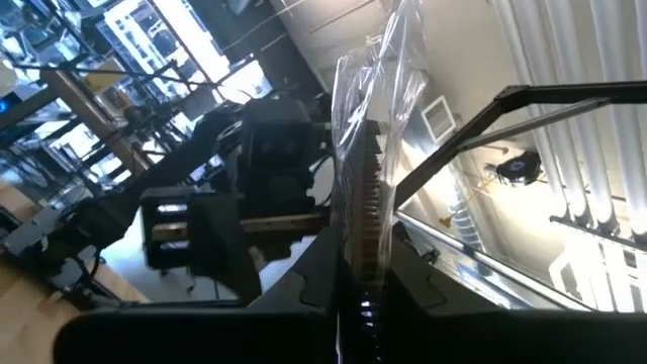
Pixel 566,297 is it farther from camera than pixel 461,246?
Nope
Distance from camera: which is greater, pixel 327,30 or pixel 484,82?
pixel 327,30
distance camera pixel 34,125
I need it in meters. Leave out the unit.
2.17
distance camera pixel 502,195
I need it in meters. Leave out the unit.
3.21
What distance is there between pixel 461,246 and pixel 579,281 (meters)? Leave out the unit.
0.97
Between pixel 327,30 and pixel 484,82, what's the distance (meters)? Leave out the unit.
2.11
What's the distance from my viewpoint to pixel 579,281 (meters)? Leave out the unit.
2.67
